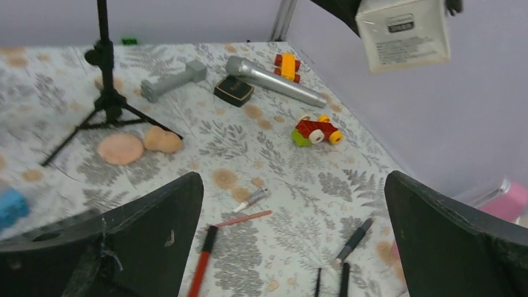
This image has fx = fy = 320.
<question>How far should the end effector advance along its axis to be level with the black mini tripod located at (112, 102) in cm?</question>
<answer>25.1</answer>
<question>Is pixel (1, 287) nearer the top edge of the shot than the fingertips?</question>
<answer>no</answer>
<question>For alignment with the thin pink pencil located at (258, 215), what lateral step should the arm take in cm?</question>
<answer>left: 5.5</answer>
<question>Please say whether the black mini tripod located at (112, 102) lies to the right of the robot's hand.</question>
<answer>no</answer>
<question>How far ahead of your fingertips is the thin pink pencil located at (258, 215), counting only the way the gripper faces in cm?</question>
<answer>14.0</answer>
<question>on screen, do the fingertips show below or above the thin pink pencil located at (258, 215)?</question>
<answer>above</answer>
